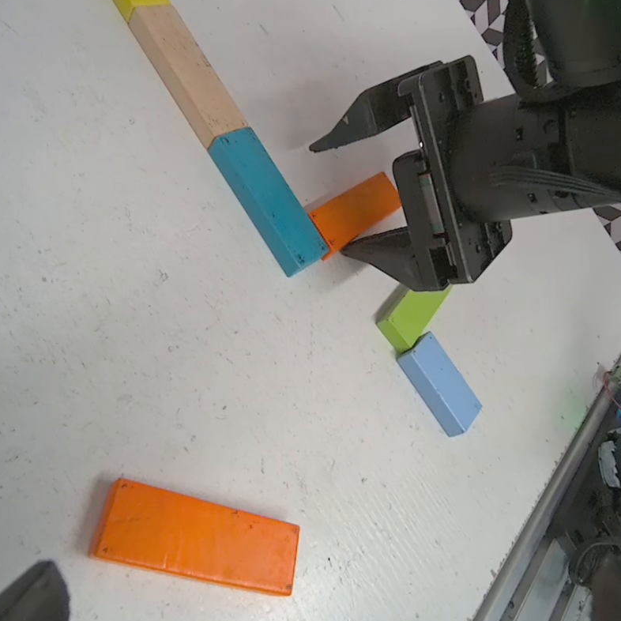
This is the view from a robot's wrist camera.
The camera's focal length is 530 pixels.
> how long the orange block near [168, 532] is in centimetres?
9.1 centimeters
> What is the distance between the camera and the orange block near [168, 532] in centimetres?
22.3 centimeters
